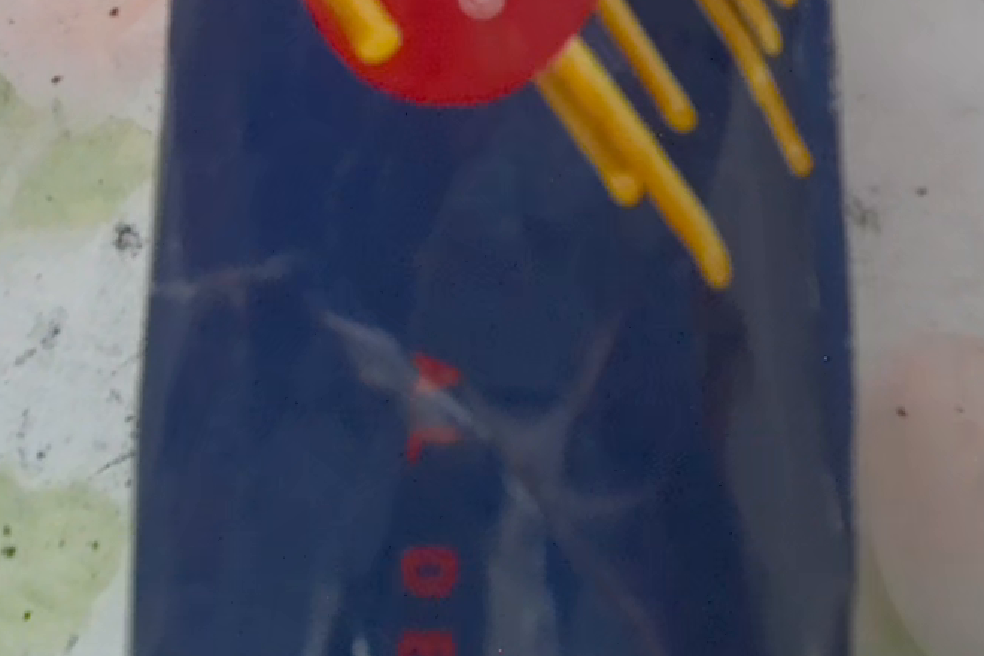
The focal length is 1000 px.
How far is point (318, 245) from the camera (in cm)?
7.0
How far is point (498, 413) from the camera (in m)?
0.06
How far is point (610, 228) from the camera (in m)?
0.07
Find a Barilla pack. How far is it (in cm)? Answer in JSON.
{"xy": [494, 559], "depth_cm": 6.0}
